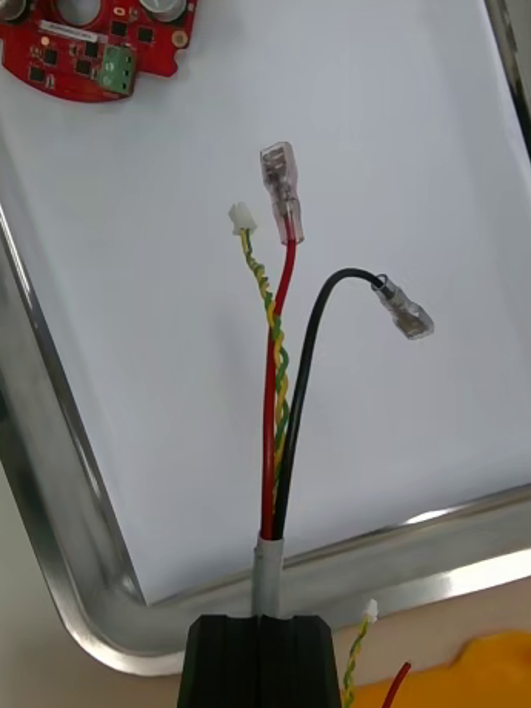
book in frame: No.
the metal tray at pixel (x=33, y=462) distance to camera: 24 cm.
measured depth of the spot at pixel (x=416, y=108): 24 cm.
